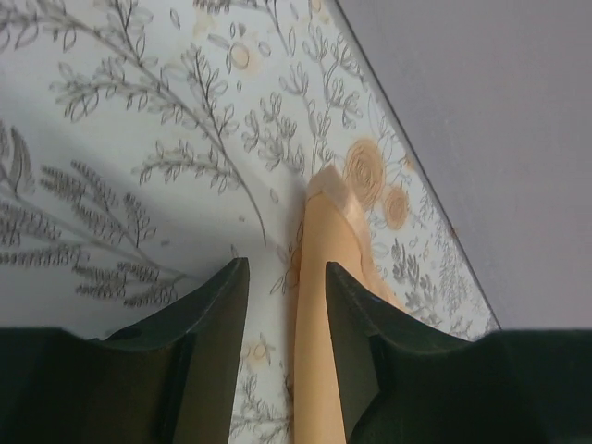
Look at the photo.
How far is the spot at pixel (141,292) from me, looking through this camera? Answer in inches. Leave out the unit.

4.9

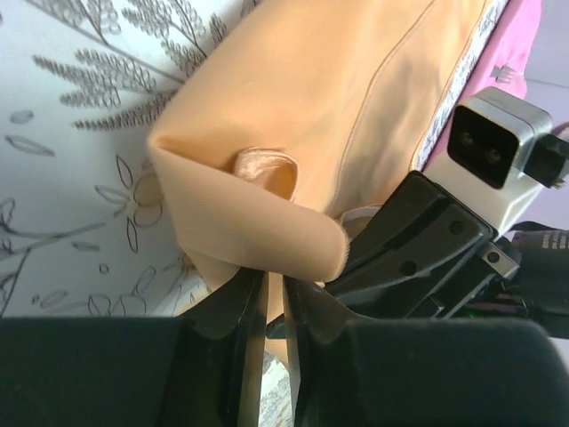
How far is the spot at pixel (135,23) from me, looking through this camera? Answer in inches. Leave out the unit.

3.0

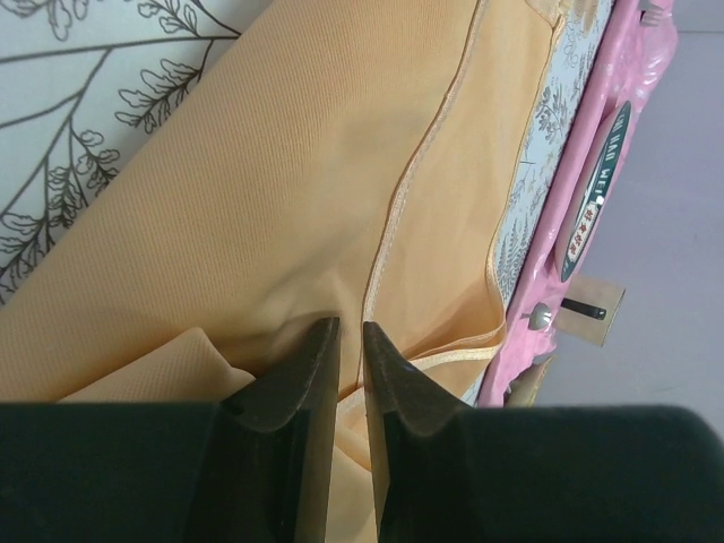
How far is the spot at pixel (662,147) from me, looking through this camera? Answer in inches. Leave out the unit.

27.2

